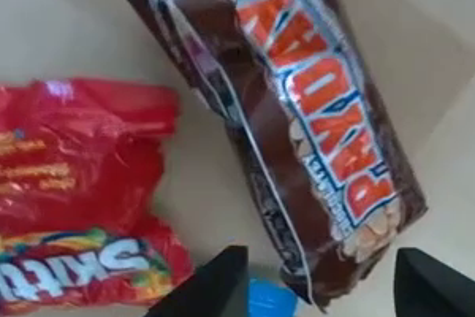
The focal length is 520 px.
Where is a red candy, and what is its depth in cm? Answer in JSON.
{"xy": [8, 173], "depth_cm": 11.8}
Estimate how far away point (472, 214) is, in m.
0.143
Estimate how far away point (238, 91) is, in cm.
10.7
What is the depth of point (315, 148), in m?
0.112
